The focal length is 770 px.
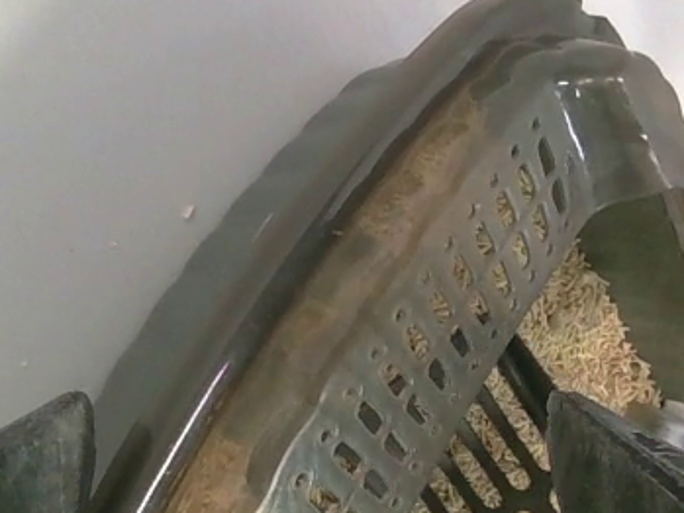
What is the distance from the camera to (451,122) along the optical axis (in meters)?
0.17

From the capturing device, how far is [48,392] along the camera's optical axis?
0.608 ft

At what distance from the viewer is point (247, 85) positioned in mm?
214

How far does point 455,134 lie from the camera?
16.6 cm

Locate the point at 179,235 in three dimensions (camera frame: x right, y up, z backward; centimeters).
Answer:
(-4.4, 0.5, -20.5)

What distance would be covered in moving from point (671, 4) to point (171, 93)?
28.3 centimetres

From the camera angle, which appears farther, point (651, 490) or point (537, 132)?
point (537, 132)

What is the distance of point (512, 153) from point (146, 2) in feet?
0.31

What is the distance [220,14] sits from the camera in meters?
0.20

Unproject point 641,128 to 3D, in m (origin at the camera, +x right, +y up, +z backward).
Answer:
(0.078, 0.033, -0.203)

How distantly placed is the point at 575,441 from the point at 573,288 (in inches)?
7.11

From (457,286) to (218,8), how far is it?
9.6cm

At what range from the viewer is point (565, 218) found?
195 millimetres

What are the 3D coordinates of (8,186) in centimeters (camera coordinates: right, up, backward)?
(-7.5, 1.6, -17.2)

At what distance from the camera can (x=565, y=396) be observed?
13.9cm

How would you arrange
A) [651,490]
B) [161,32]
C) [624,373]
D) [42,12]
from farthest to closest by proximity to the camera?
[624,373], [161,32], [42,12], [651,490]

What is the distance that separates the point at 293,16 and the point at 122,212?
76 mm

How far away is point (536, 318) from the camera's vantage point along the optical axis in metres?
0.29

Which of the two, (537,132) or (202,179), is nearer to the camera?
(537,132)

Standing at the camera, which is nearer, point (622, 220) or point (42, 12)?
point (42, 12)

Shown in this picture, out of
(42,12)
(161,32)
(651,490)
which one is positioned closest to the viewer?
(651,490)

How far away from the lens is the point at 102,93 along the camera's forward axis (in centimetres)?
18.5
